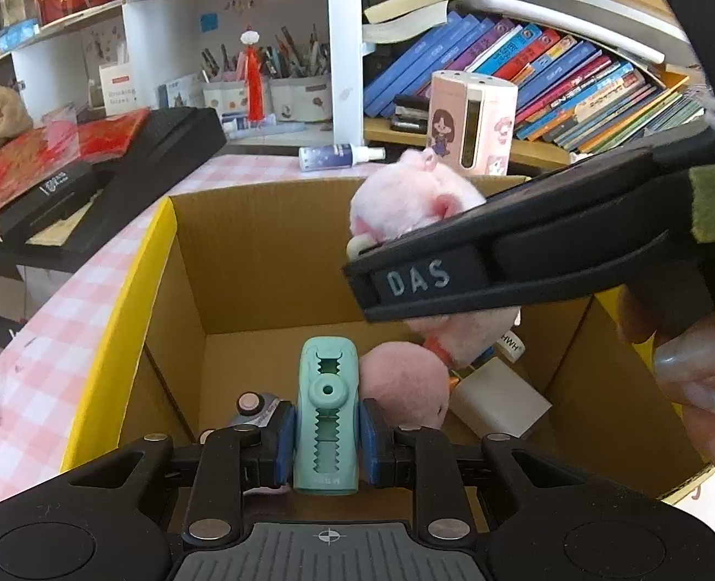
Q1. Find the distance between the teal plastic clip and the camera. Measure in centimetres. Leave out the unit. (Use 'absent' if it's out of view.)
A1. 12.8

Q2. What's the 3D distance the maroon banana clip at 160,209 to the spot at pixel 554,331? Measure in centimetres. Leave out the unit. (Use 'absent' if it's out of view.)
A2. absent

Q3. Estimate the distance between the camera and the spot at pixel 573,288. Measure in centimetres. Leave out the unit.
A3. 7.0

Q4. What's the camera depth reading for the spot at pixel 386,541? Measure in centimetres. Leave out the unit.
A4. 5.6

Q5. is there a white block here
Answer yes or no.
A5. yes

